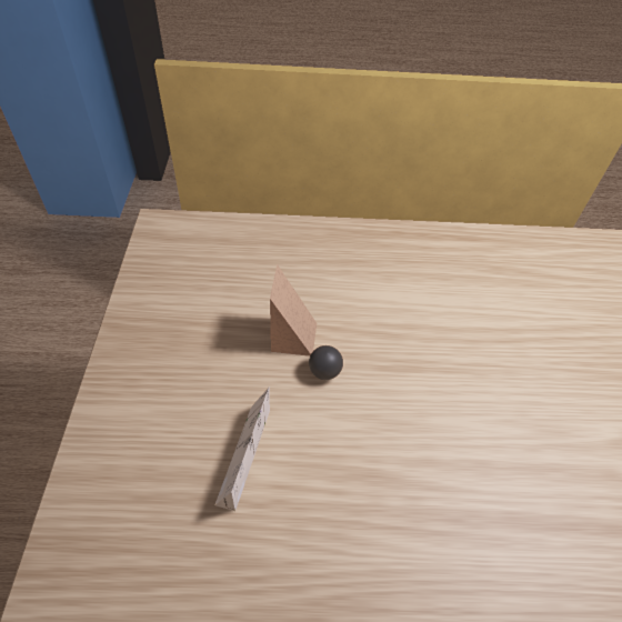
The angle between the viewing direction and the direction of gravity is 39 deg.
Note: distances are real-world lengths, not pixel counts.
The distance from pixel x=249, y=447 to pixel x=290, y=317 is 0.17 meters.
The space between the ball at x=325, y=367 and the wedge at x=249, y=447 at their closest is 0.07 meters.
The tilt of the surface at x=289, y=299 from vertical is 27 deg.
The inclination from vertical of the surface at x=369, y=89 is 0 deg.
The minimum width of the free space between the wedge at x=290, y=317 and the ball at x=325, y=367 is 0.01 meters.
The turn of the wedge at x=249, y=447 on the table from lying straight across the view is 76 deg.
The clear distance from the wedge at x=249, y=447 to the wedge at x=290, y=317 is 0.08 meters.
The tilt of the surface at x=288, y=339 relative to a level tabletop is 90 deg.
